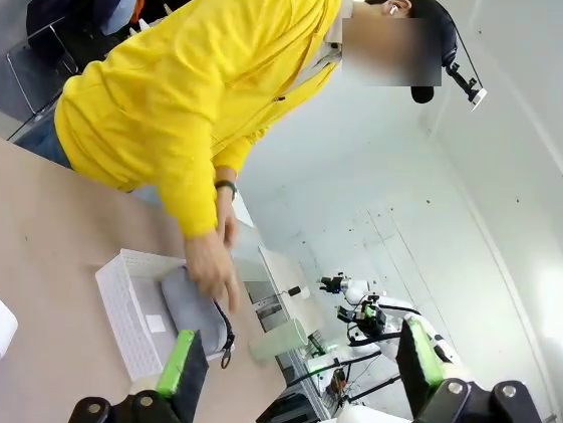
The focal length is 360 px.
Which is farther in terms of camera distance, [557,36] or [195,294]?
[557,36]

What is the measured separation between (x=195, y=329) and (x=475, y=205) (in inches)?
110.75

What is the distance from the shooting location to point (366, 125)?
302.9 cm

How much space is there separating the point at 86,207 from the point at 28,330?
30.7cm

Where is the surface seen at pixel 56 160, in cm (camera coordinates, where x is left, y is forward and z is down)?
(47.1, 65.9, -11.5)

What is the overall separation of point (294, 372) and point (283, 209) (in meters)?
1.702

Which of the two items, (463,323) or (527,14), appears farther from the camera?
(463,323)

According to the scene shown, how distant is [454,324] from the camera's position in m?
2.492

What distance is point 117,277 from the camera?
53.3cm

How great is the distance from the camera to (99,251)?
0.599 meters

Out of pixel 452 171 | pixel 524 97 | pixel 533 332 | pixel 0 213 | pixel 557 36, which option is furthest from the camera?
pixel 452 171

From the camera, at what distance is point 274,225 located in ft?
10.300

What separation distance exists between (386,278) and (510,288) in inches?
40.83

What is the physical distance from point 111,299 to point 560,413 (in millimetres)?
3251

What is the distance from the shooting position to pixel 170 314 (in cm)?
71.8

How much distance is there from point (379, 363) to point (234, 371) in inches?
81.24

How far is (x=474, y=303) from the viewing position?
8.156 ft

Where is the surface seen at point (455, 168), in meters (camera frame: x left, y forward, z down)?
(-1.544, 2.970, -0.402)

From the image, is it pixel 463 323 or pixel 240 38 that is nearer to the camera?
pixel 240 38

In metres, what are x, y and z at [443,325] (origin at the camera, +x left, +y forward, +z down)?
(-1.251, 2.509, 0.859)

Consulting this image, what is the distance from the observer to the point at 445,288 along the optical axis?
8.479 ft

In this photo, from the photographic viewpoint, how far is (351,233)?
2938mm

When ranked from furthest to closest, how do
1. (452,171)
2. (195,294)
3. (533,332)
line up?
(452,171)
(533,332)
(195,294)
